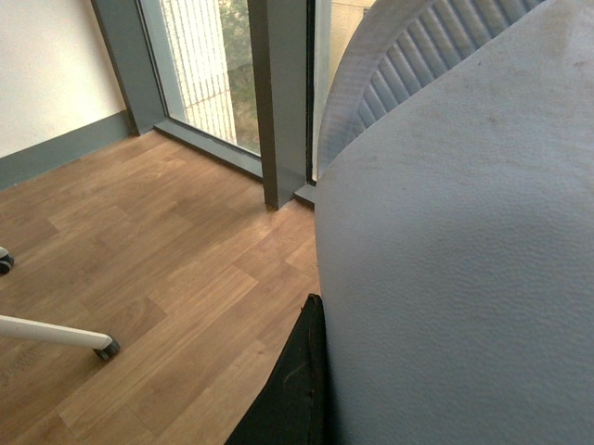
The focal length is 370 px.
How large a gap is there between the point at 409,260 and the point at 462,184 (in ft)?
0.05

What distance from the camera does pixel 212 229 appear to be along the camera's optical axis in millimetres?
1123

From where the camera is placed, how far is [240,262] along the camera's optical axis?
1.01 metres

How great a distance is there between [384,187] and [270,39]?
0.86 m

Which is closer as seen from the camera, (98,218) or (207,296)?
(207,296)

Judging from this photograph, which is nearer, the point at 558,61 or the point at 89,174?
the point at 558,61

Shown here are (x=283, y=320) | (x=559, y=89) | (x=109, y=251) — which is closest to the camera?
(x=559, y=89)

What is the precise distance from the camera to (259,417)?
0.198 feet

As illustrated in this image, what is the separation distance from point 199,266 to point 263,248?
0.18 m

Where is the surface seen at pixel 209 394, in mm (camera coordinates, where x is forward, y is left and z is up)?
(738, 174, -334)

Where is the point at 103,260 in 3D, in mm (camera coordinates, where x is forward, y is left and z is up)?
(1032, 540, -93)

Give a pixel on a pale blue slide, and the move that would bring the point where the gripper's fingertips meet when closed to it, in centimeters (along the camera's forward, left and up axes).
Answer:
(464, 241), offset (-3.8, -2.0, 1.9)

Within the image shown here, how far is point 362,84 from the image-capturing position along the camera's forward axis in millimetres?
88

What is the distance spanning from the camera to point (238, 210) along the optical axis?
1.19 metres

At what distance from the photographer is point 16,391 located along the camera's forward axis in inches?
30.03

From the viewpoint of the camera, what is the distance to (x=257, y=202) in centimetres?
122.1

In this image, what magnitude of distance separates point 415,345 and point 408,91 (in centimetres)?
5.3

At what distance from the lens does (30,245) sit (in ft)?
3.57
